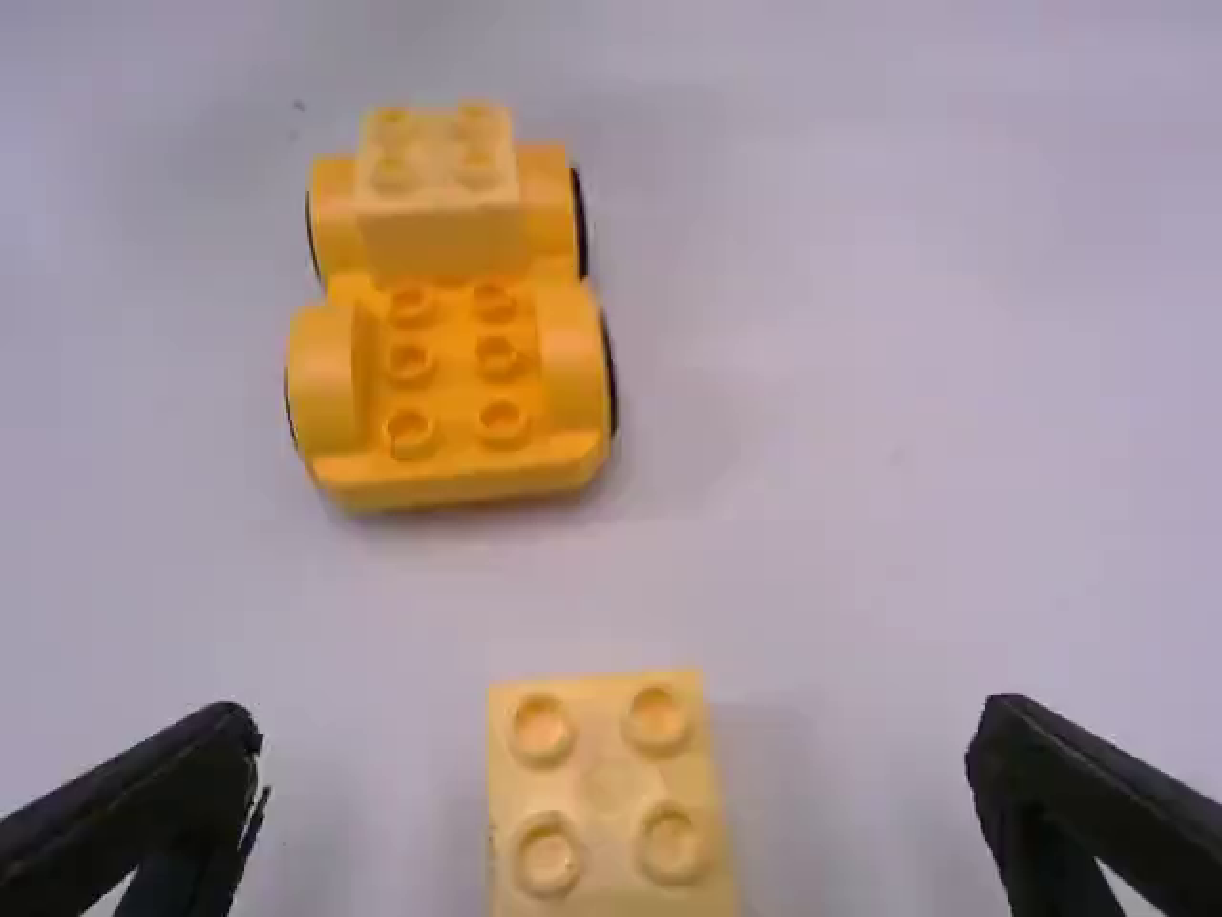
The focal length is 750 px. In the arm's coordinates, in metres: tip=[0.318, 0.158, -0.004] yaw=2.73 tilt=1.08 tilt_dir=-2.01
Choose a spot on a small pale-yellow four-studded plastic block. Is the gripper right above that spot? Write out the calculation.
Small pale-yellow four-studded plastic block: pixel (608, 782)
Where the gripper would land: (613, 771)
Gap right in the image ≈ -0.001 m
Gap up in the image ≈ -0.001 m
Image right, in the arm's axes = (cos(yaw), sin(yaw)) = (cos(2.73), sin(2.73)) = (-0.916, 0.400)
Image up, in the arm's axes = (-sin(yaw), cos(yaw)) = (-0.400, -0.916)
Move = gap right × image right + gap up × image up = -0.001 × (-0.916, 0.400) + (-0.001) × (-0.400, -0.916) = (0.001, 0.001) m
Goal = tip + move = (0.318, 0.158) + (0.001, 0.001) = (0.319, 0.159) m
Length of the move = √(0.001² + 0.001²) = 0.001 m
Lined up (within 0.02 m)? 0.001 < 0.02, so yes
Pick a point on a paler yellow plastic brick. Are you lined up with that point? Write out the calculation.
Paler yellow plastic brick: pixel (440, 230)
Where the gripper would land: (613, 771)
Gap right in the image ≈ -0.036 m
Gap up in the image ≈ 0.102 m
Image right, in the arm's axes = (cos(yaw), sin(yaw)) = (cos(2.73), sin(2.73)) = (-0.916, 0.400)
Image up, in the arm's axes = (-sin(yaw), cos(yaw)) = (-0.400, -0.916)
Move = gap right × image right + gap up × image up = -0.036 × (-0.916, 0.400) + 0.102 × (-0.400, -0.916) = (-0.008, -0.108) m
Goal = tip + move = (0.318, 0.158) + (-0.008, -0.108) = (0.310, 0.050) m
Length of the move = √((-0.008)² + (-0.108)²) = 0.108 m
Lined up (within 0.02 m)? 0.108 ≥ 0.02, so no
